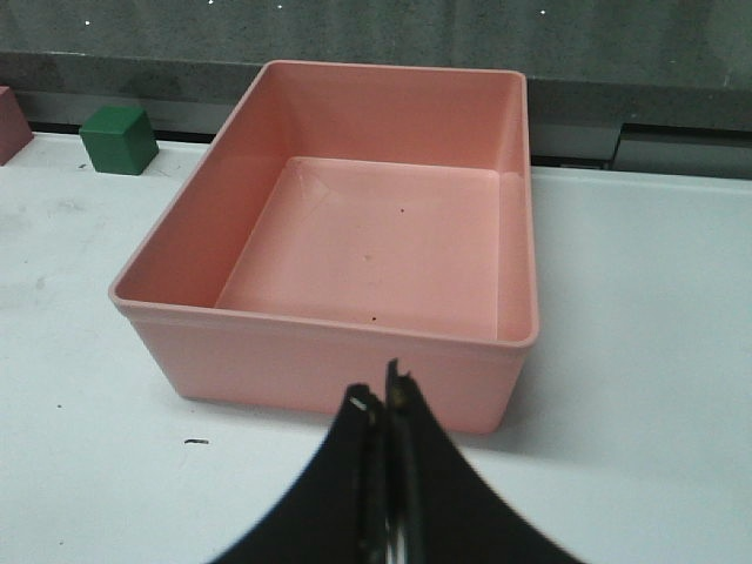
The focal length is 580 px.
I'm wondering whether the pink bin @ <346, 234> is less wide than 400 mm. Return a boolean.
True

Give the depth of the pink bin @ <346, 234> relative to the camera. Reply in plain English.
About 513 mm from the camera.

